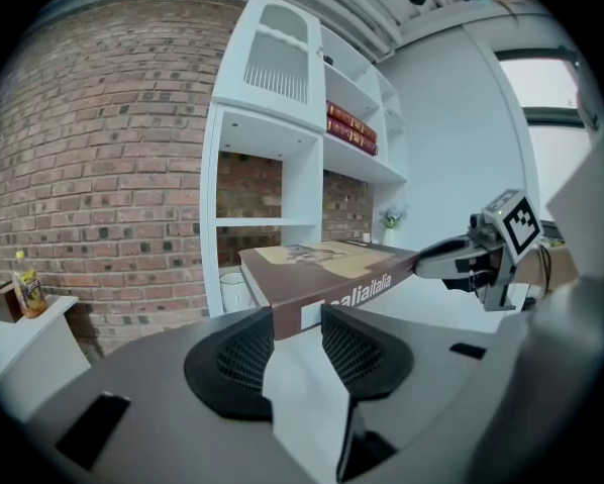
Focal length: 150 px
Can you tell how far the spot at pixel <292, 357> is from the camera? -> 0.26m
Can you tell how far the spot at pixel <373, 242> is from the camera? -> 0.92m
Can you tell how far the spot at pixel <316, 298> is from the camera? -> 0.11m
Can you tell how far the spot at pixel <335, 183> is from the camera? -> 0.84m
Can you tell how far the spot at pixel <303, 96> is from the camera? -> 0.32m
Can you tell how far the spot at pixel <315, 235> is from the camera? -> 0.42m
